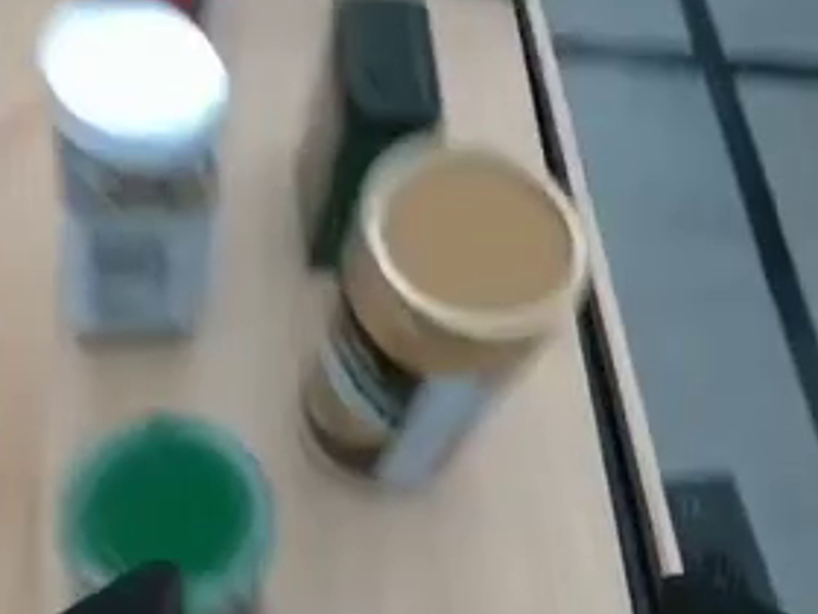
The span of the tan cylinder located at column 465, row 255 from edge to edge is 5 cm.
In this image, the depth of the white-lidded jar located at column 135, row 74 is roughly 24 cm.
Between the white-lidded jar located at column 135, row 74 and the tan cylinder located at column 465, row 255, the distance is 10 cm.
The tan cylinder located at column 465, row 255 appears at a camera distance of 23 cm.
